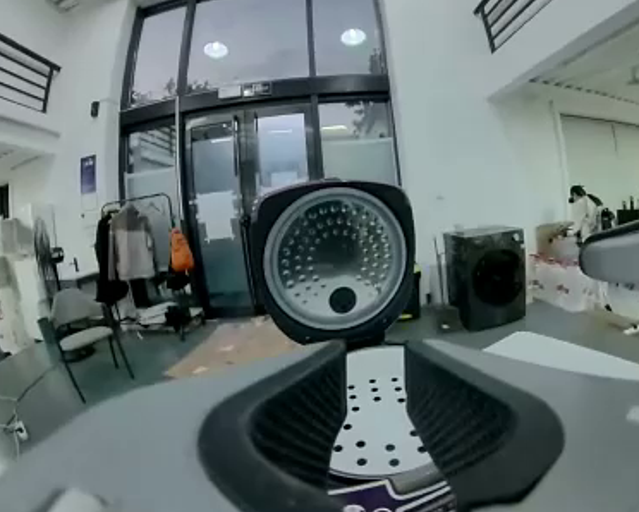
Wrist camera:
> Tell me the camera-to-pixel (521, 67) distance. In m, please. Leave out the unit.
1.58
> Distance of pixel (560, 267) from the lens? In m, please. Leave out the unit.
1.88
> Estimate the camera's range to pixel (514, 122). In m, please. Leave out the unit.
2.26
